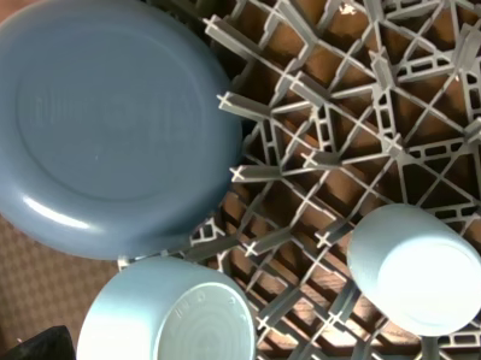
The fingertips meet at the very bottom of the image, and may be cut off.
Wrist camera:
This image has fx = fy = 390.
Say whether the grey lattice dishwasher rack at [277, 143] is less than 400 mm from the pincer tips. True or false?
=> true
